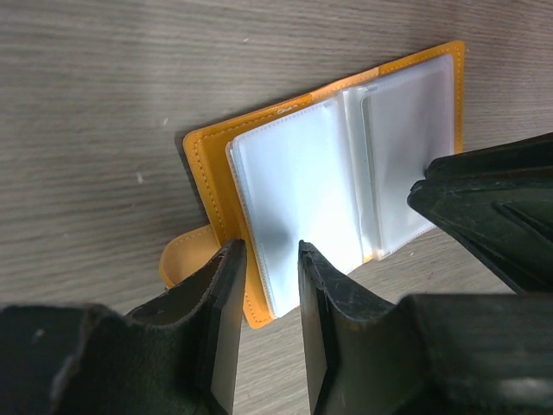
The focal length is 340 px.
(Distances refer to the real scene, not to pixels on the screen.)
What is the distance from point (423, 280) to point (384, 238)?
75 millimetres

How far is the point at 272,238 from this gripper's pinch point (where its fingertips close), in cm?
0.6

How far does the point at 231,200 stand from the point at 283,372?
0.380ft

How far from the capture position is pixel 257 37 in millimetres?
133

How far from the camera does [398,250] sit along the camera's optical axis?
216 mm

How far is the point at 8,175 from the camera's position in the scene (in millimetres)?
108

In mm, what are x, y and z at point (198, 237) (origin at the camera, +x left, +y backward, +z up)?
(33, -143, -12)

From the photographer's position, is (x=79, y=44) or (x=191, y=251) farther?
(x=191, y=251)

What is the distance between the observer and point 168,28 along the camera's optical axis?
11.7cm

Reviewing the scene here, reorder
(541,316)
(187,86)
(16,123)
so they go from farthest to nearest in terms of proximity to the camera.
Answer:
(187,86)
(16,123)
(541,316)

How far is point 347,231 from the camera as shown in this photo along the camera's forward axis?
6.98 inches

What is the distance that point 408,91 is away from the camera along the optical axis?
170 millimetres

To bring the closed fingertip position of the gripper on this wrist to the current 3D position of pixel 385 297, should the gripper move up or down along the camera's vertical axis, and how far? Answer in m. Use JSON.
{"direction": "down", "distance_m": 0.040}

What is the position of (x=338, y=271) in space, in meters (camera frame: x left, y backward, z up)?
(-0.019, -0.104, -0.019)

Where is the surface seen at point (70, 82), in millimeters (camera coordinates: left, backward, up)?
(67, -108, 41)

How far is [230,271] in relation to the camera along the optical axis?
0.106 metres

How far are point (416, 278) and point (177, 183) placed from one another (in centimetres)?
17.8

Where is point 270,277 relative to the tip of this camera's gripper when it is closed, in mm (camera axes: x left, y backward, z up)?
(0, -8, -13)

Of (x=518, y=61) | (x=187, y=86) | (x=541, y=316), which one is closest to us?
(x=541, y=316)

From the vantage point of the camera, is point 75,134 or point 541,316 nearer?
point 541,316

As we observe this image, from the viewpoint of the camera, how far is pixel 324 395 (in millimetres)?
78

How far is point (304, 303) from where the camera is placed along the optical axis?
115 mm

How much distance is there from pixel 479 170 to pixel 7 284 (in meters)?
0.206

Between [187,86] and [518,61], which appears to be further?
[518,61]

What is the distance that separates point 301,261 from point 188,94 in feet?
0.249

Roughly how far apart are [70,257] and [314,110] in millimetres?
112

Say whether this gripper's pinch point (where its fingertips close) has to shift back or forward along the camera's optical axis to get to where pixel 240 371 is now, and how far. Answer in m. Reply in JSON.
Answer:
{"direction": "forward", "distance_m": 0.031}
